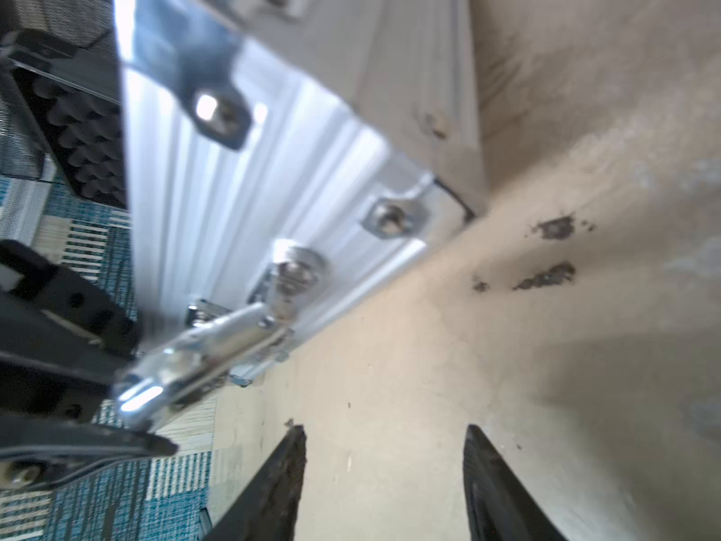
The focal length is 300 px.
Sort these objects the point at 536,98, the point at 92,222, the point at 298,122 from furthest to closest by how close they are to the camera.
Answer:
the point at 92,222
the point at 536,98
the point at 298,122

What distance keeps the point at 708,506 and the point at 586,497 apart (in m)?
0.029

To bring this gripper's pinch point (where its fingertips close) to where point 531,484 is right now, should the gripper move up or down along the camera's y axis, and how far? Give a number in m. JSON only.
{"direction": "down", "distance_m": 0.023}

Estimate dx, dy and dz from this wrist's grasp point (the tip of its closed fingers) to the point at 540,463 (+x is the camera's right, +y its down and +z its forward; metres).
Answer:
(0.057, 0.015, 0.009)

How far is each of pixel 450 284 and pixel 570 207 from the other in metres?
0.061

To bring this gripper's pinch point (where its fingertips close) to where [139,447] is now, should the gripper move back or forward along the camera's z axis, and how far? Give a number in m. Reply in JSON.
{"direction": "forward", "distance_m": 0.021}

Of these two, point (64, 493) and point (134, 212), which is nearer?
point (134, 212)

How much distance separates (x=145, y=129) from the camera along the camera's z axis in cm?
7.3

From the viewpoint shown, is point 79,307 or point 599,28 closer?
point 599,28

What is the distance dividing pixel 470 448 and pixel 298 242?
0.073 metres

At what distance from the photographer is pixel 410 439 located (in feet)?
0.532

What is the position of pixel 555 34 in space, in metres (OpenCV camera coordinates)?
(0.079, -0.088, 0.115)

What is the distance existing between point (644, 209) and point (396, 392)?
140 millimetres

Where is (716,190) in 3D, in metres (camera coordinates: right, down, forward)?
(0.095, -0.020, 0.073)

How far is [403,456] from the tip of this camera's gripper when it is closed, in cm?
8.5

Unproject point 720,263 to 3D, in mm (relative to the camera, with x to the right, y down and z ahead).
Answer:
(93, -2, 71)

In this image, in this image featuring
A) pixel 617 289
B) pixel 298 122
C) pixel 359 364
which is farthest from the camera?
pixel 359 364

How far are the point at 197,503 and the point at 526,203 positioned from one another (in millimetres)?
886

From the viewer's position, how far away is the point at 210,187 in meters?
0.081

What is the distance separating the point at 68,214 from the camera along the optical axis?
701 mm

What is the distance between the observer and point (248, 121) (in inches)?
2.57

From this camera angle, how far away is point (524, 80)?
12.5 cm

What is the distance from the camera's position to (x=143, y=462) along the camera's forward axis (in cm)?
67.6

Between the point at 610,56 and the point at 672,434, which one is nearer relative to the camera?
the point at 672,434

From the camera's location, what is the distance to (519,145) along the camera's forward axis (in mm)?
124

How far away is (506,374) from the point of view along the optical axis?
0.119m

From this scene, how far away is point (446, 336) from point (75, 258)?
0.842 metres
